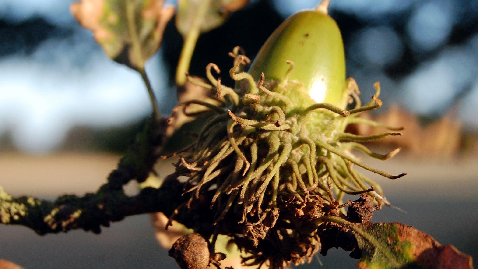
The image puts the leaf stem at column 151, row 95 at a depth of 4.9in.
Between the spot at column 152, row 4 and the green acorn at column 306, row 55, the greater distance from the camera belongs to the spot at column 152, row 4.
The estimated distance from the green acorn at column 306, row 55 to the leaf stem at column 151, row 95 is 1.5in.
